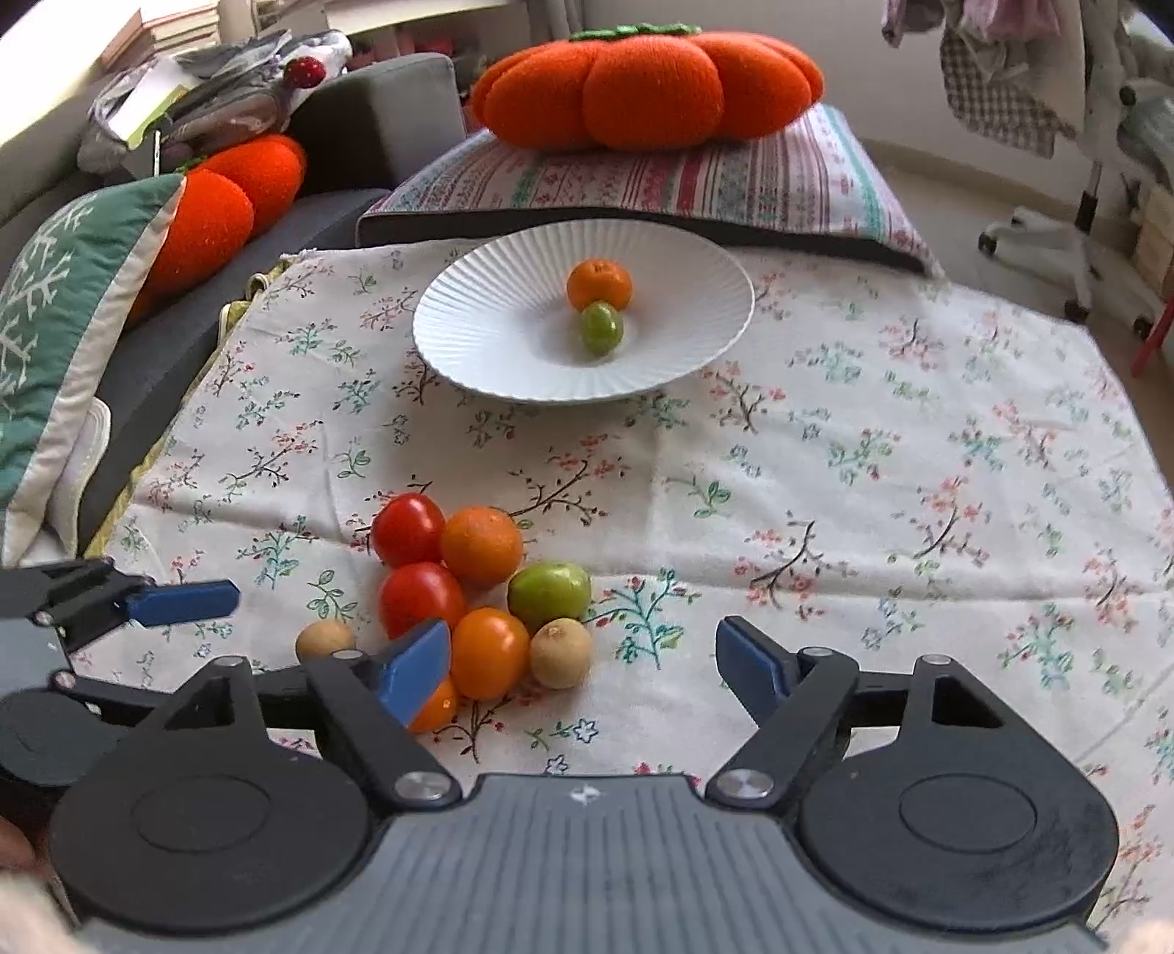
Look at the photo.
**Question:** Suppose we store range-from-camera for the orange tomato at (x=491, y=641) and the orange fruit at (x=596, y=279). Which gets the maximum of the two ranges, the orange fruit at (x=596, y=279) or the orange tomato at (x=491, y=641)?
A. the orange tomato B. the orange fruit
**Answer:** B

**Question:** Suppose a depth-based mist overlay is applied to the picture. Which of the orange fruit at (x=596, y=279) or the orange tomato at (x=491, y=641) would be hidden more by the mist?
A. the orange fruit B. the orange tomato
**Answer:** A

